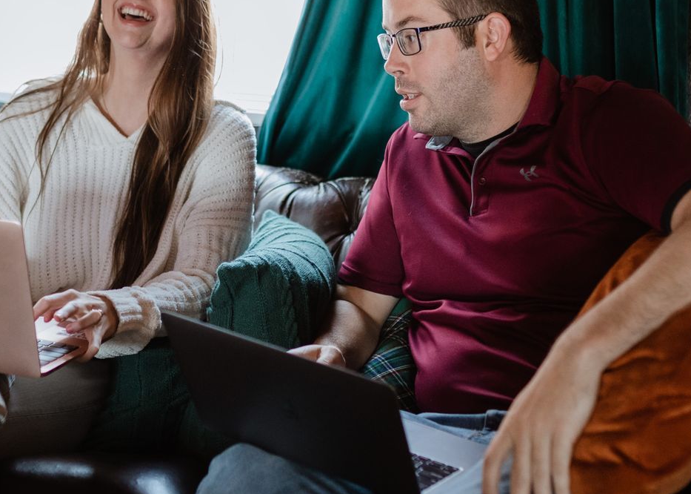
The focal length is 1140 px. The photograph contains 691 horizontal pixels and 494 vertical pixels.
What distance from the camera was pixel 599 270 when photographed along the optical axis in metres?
1.65

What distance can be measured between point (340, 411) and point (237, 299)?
0.47m

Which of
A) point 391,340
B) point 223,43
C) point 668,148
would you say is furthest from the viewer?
point 223,43

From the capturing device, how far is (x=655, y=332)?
4.33ft

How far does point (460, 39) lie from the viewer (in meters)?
1.70

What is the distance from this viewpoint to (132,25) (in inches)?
77.5

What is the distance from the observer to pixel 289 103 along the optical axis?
95.9 inches

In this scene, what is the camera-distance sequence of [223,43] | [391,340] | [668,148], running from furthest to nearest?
[223,43]
[391,340]
[668,148]

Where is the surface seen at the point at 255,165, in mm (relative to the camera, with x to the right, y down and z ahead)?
(-172, -157, 2166)

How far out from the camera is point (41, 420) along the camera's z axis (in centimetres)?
167

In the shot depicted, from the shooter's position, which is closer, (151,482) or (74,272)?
(151,482)

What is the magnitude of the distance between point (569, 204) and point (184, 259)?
0.63 meters

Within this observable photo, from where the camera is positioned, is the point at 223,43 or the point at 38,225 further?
the point at 223,43

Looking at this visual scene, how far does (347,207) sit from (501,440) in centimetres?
95

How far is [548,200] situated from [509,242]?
0.08m

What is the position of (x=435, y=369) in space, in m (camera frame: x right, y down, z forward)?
(0.13, 0.18, 1.72)

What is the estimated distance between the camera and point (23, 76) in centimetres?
288

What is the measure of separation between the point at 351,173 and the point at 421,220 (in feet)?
2.14

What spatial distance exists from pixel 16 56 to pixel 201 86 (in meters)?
1.06

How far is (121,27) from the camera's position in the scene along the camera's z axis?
1.97 metres

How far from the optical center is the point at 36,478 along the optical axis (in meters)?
1.60

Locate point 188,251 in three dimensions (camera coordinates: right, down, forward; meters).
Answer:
(-0.26, 0.01, 1.88)
